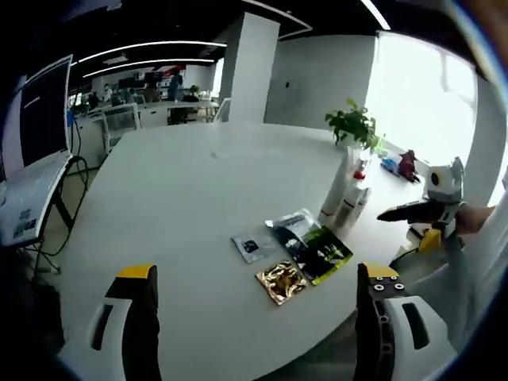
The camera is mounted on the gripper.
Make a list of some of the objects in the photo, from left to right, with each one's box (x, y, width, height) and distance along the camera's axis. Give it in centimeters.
- white office chair: [213, 98, 19, 24], 188.3 cm
- small silver packet: [231, 226, 49, 38], 28.8 cm
- gold foil packet: [256, 261, 52, 45], 23.0 cm
- white bottle: [318, 147, 41, 78], 28.9 cm
- green potted plant: [325, 98, 54, 52], 88.2 cm
- white bottle: [334, 171, 31, 56], 29.0 cm

